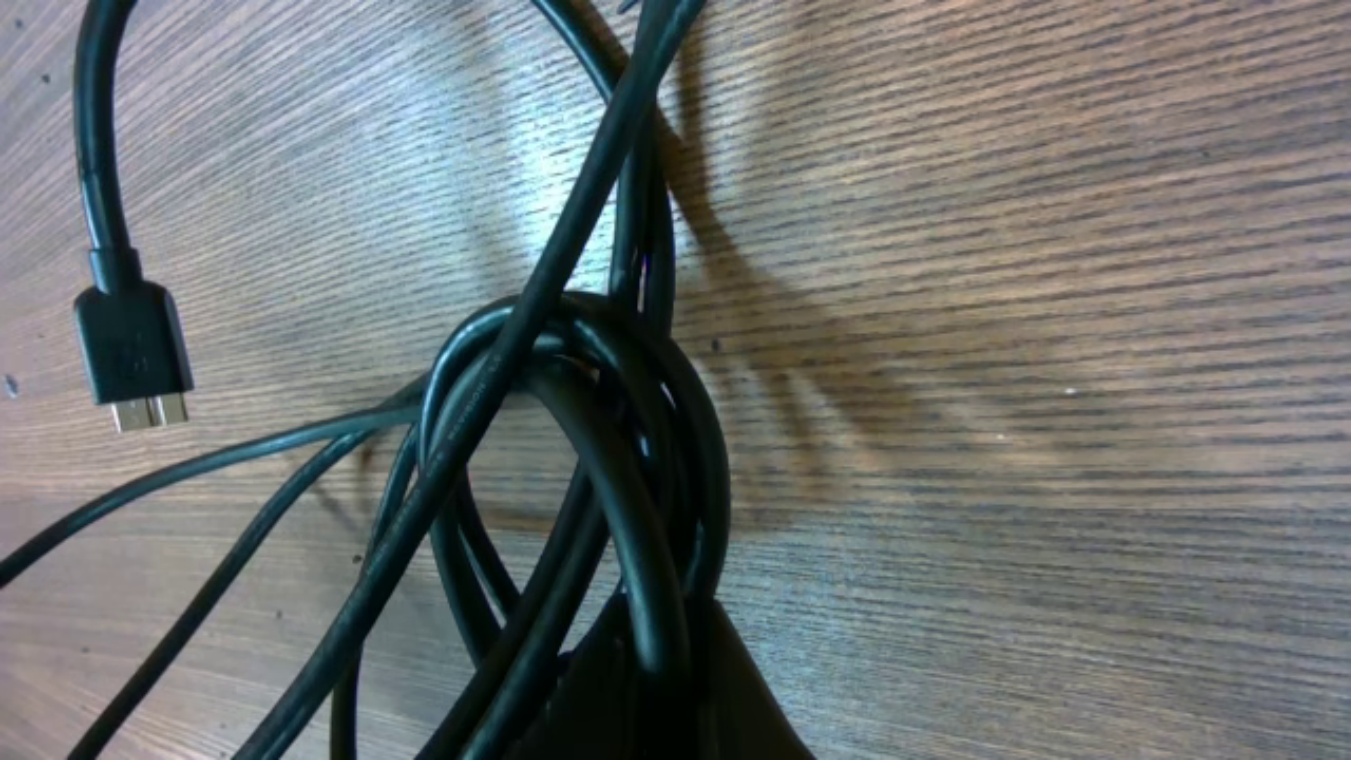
1. Need to know how long the plug is before moving on.
0.027 m
